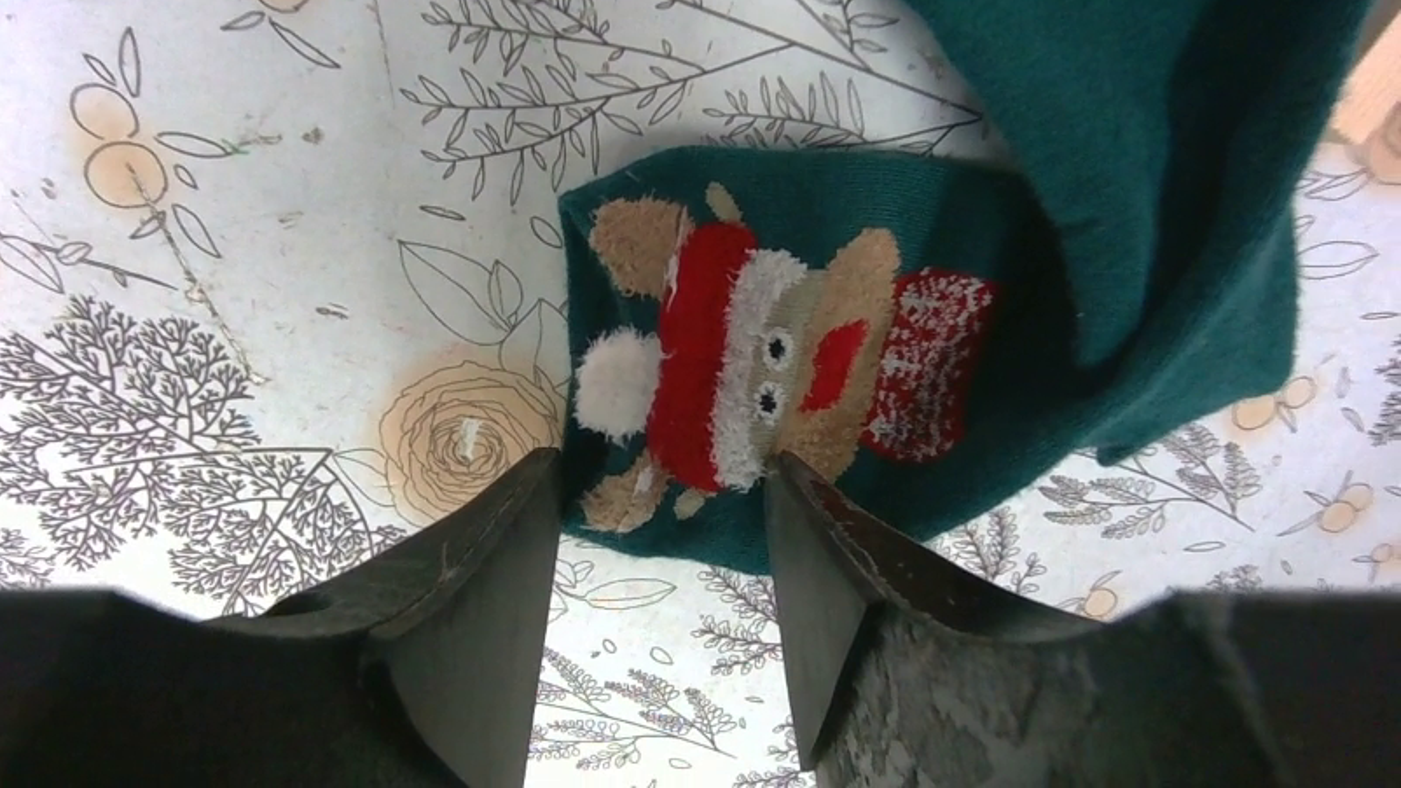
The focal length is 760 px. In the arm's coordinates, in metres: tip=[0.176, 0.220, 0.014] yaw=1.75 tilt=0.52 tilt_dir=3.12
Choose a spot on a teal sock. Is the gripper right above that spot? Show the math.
Teal sock: pixel (968, 212)
Spot straight below the gripper: (663, 470)
Offset right in the image ≈ 0.059 m
Offset up in the image ≈ 0.048 m
Image right, in the arm's axes = (cos(yaw), sin(yaw)) = (cos(1.75), sin(1.75)) = (-0.178, 0.984)
Image up, in the arm's axes = (-sin(yaw), cos(yaw)) = (-0.984, -0.178)
Move = offset right × image right + offset up × image up = 0.059 × (-0.178, 0.984) + 0.048 × (-0.984, -0.178) = (-0.058, 0.050) m
Goal = tip + move = (0.176, 0.220) + (-0.058, 0.050) = (0.118, 0.270) m
Length of the move = √((-0.058)² + 0.050²) = 0.077 m
Lined up (within 0.02 m)? 0.077 ≥ 0.02, so no
